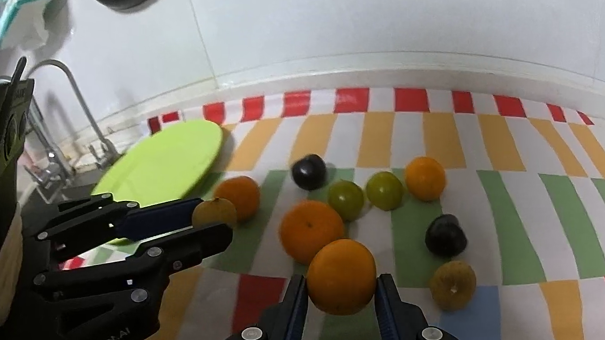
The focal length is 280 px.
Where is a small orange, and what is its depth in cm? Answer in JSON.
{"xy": [342, 270], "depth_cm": 10.9}
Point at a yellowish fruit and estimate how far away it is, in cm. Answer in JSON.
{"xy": [452, 284], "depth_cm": 13.7}
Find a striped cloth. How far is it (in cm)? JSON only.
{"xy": [509, 188], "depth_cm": 20.8}
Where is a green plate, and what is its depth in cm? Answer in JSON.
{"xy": [169, 161], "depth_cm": 30.5}
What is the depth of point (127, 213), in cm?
12.0
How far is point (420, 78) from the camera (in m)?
0.313
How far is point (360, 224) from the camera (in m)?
0.203
